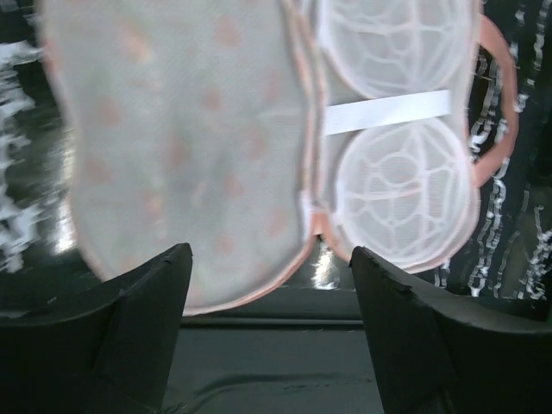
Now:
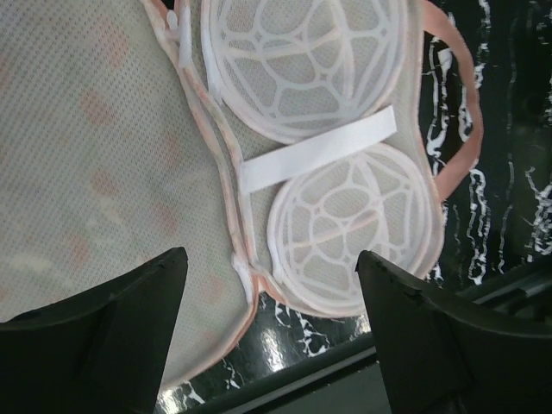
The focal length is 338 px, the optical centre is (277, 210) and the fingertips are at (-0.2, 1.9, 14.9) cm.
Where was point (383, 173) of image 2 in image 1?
[433, 149]
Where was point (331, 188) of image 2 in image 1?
[389, 152]
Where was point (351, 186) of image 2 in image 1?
[404, 155]
